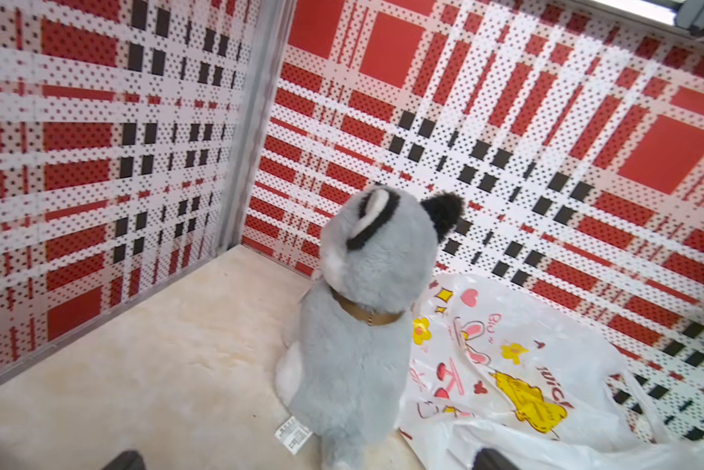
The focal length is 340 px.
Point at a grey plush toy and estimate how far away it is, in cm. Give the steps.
Pixel: (340, 379)
Endpoints: (321, 445), (399, 190)
Size in the image = sqrt((399 - 321)^2 + (445 - 190)^2) = 267 px
Physical size ≈ 21.4 cm
Depth = focal length * physical size / size in the image = 340 * 21.4 / 267 = 27.3 cm
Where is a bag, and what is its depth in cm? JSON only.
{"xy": [512, 370], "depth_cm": 43.4}
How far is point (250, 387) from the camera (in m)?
0.351
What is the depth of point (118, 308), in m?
0.445
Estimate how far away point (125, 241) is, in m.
0.413
